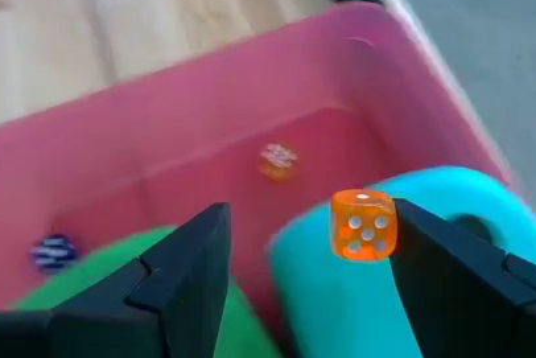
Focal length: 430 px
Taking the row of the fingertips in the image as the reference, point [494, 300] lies below it.
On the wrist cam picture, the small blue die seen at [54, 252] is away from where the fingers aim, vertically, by 5.1 cm down.
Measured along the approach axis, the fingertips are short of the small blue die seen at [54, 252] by 6.5 cm.
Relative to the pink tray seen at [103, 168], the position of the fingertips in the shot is lower.
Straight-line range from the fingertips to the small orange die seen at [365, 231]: 1.4 cm.
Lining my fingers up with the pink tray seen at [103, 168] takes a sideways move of 8.9 cm to the left.
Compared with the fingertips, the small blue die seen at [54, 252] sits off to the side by 10.7 cm to the left.
